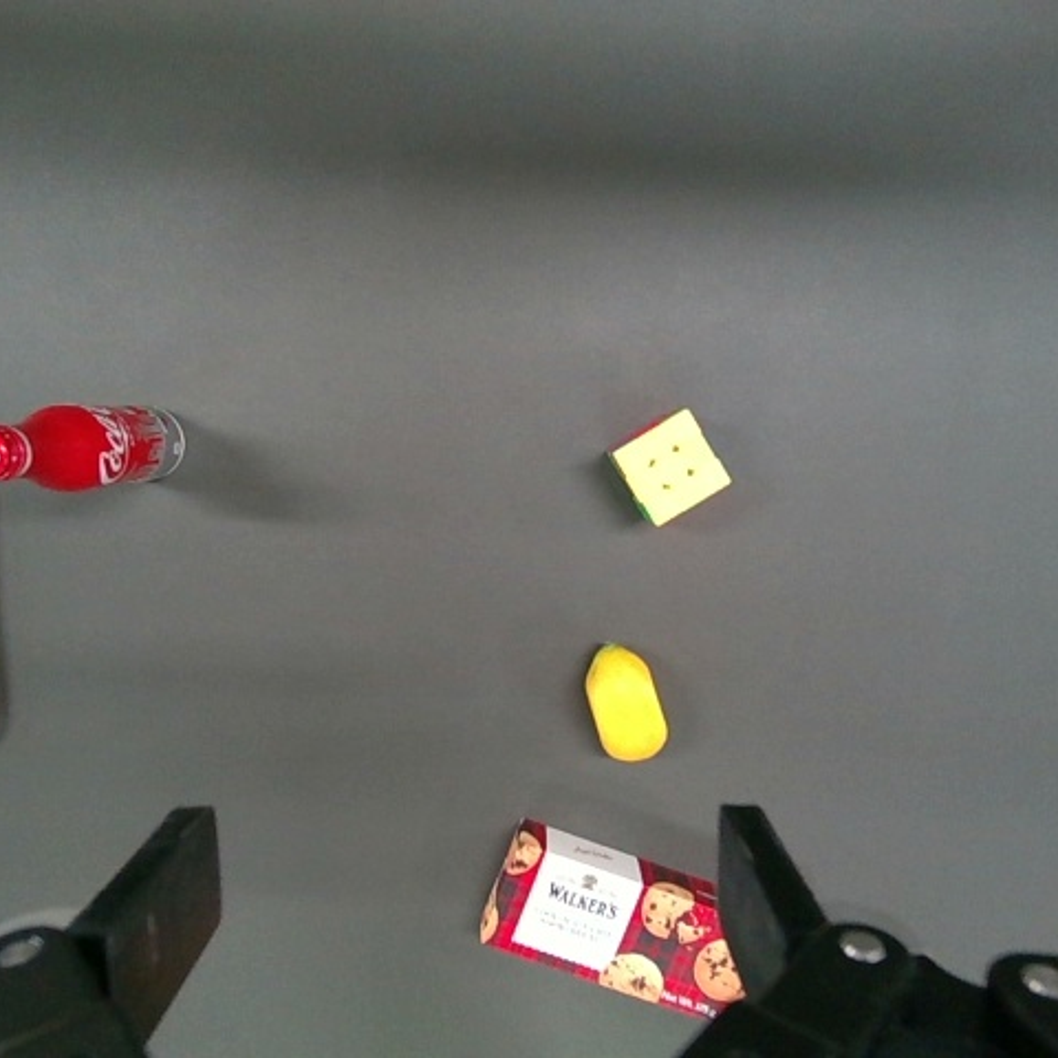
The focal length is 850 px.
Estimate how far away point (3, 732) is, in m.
0.620
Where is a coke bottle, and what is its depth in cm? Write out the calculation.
Position in the image: (69, 446)
Edges: (69, 406), (69, 490)
Size in pixels = 490 - 406 = 84 px
Physical size: about 4.6 cm
Depth = focal length * physical size / size in pixels = 850 * 4.6 / 84 = 46.5 cm
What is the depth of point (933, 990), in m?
0.094
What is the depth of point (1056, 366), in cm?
58.8
